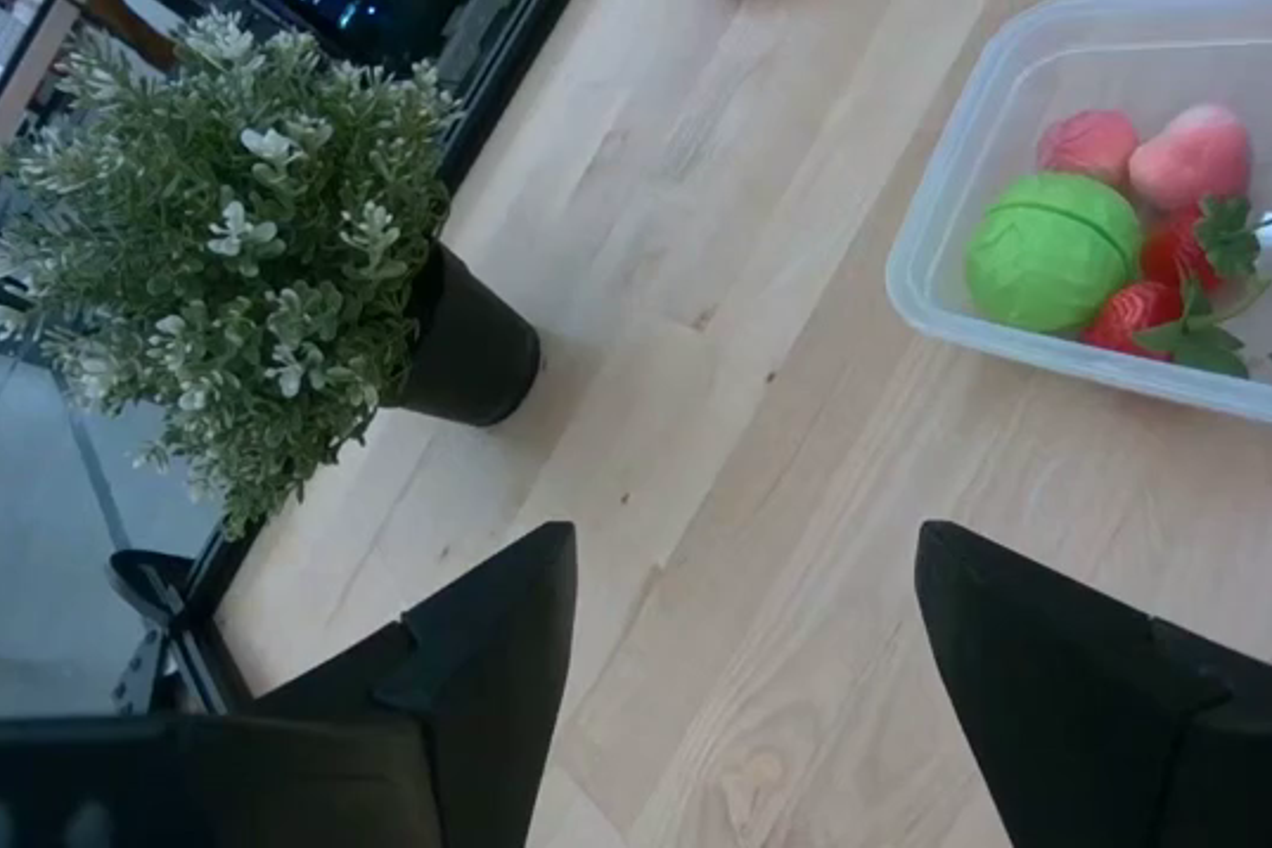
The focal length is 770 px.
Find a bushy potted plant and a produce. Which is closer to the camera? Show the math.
Bushy potted plant: at (233, 271), depth ~ 26.4 cm
Produce: at (1190, 164), depth ~ 22.9 cm
Compare the depths: 22.9 < 26.4
Closer: produce
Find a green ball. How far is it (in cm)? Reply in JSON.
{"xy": [1052, 252], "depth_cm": 23.0}
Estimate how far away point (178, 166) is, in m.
0.249
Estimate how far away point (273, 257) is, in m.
0.272
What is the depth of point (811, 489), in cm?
29.5
